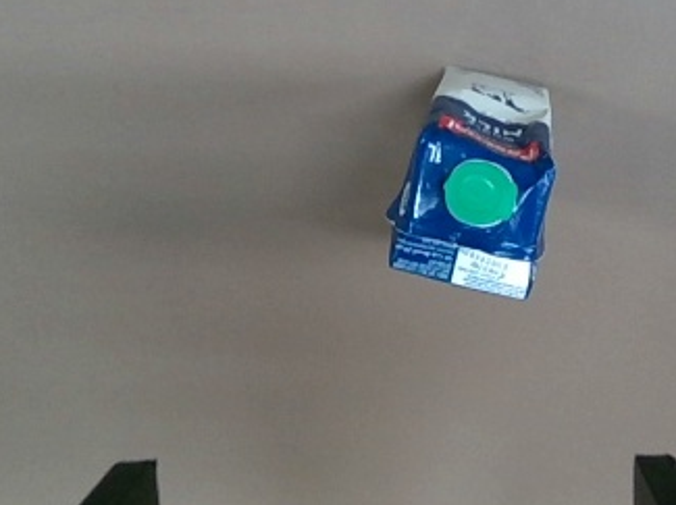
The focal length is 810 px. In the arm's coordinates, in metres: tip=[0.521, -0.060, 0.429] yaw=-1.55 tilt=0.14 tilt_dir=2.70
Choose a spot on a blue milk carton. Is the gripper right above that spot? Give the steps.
Blue milk carton: at (466, 215)
Where the gripper would land: (453, 186)
Error right in the picture: about 0.007 m
Error up in the picture: about -0.013 m
Picture right, in the arm's axes = (cos(yaw), sin(yaw)) = (cos(-1.55), sin(-1.55)) = (0.021, -1.000)
Picture up, in the arm's axes = (-sin(yaw), cos(yaw)) = (1.000, 0.021)
Move = error right * picture right + error up * picture up = 0.007 * (0.021, -1.000) + (-0.013) * (1.000, 0.021) = (-0.013, -0.007) m
Goal = tip + move = (0.521, -0.060) + (-0.013, -0.007) = (0.508, -0.067) m
Distance to move = sqrt((-0.013)^2 + (-0.007)^2) = 0.015 m
Lined up (within 0.02 m)? 0.015 < 0.02, so yes
